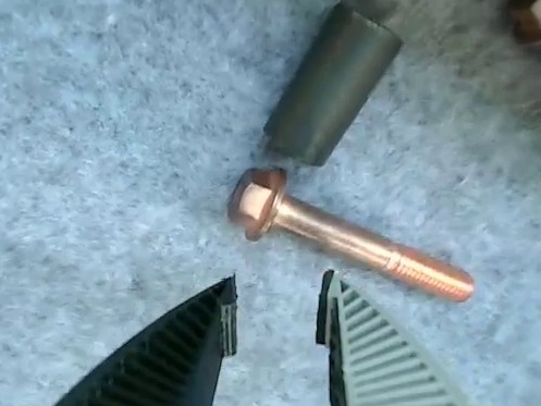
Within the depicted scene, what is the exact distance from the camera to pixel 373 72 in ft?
0.36

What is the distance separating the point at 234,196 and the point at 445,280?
6.2 cm

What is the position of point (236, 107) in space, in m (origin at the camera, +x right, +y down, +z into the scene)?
(-0.008, -0.024, 0.124)

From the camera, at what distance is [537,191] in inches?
5.24

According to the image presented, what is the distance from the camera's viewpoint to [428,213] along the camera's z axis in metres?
0.14

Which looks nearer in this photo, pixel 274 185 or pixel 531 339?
pixel 274 185

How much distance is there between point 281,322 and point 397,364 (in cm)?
6.2

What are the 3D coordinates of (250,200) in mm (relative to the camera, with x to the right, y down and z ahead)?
(-5, -1, 124)

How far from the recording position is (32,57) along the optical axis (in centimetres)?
11.9

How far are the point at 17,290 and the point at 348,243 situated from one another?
0.318ft

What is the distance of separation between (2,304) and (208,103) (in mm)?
87

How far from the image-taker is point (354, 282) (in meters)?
0.14

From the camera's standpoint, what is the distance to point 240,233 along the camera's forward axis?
13.7 centimetres

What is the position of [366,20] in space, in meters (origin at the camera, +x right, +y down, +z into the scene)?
(0.020, -0.038, 0.106)

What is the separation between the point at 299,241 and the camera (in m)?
0.14

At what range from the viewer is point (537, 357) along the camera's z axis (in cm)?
15.4

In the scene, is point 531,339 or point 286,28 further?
point 531,339

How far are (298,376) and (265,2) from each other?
0.11m

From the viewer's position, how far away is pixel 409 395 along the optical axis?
0.271 ft

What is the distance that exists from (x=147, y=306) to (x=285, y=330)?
4.3cm
